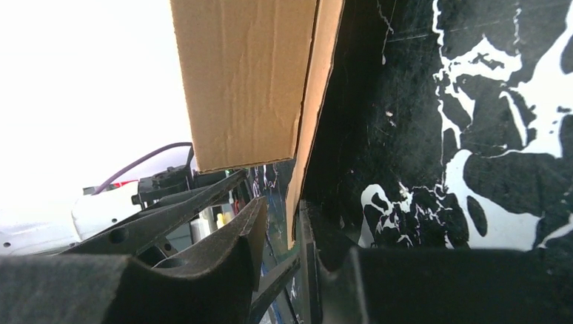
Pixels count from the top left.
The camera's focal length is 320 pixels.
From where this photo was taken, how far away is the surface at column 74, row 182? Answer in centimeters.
I'd say 78.8 centimeters.

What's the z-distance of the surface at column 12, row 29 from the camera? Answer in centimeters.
About 56.1 centimeters.

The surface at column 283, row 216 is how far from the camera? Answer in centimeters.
Somewhere near 27.4 centimeters.

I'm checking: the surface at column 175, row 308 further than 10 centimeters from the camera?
no

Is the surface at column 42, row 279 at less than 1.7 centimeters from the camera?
no

